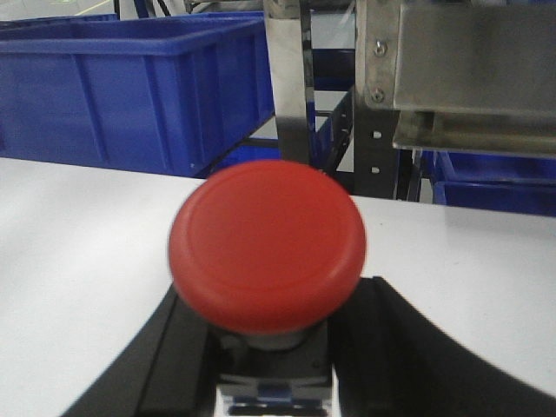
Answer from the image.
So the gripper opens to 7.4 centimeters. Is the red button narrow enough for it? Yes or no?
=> Yes.
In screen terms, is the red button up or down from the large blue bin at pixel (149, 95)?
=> down
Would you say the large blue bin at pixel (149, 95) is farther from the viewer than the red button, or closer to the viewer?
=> farther
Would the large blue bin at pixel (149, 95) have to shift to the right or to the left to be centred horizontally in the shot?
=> right
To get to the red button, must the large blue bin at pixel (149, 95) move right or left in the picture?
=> right
